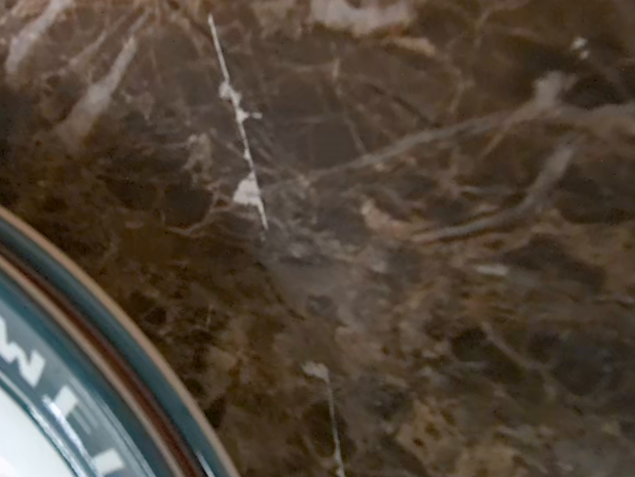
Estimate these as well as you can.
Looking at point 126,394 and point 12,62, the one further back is point 12,62.
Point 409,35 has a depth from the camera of 0.11 meters.
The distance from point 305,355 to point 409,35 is 0.05 meters.
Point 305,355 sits 0.12 meters from the camera.
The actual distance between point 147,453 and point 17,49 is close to 0.08 meters.
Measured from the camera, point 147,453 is 0.09 meters away.
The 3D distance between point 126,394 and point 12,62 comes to 0.07 meters.
